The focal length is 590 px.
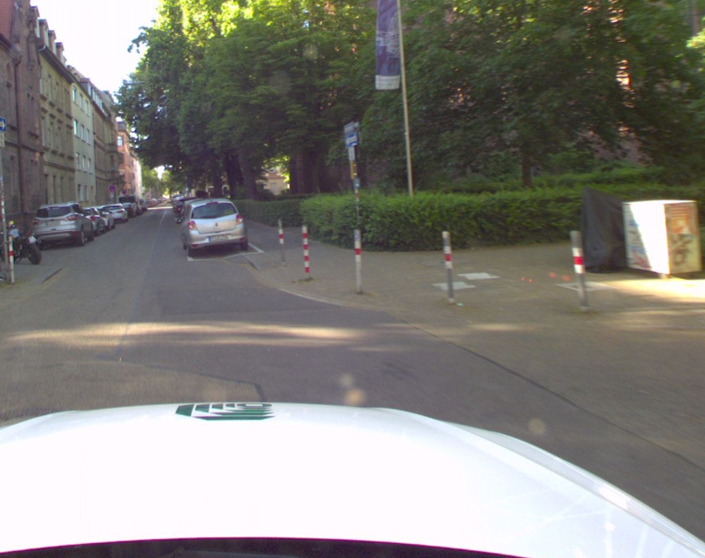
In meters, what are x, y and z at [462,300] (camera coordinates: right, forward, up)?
(1.38, 8.64, -0.24)

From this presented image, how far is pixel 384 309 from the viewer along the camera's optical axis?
8287mm

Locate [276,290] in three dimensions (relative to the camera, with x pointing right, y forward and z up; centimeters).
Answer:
(-130, 976, -20)

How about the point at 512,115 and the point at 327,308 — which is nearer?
the point at 327,308

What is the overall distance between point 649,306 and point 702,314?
505mm

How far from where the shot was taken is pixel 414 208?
13.1 m

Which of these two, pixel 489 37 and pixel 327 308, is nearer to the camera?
pixel 327 308

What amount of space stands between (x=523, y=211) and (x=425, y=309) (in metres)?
6.54

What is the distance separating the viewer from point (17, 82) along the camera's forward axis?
26434 millimetres

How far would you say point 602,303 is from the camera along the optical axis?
838cm

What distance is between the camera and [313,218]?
16813 mm

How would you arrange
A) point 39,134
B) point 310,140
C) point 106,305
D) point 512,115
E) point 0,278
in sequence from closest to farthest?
point 106,305 < point 0,278 < point 512,115 < point 310,140 < point 39,134

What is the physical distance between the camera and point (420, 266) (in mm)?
11250

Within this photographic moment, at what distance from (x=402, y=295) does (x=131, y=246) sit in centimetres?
1232

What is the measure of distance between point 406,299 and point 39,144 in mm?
29904

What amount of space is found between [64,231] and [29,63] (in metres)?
15.3

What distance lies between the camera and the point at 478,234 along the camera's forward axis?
45.1 ft

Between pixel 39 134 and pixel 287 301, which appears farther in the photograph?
pixel 39 134

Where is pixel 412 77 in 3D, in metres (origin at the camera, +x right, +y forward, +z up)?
(1.65, 17.04, 5.68)

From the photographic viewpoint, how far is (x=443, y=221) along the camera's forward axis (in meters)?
13.3

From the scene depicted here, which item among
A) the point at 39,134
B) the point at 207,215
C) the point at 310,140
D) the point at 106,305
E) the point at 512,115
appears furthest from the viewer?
the point at 39,134

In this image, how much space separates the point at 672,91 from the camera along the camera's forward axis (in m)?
17.1

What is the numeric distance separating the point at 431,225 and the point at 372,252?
140 centimetres
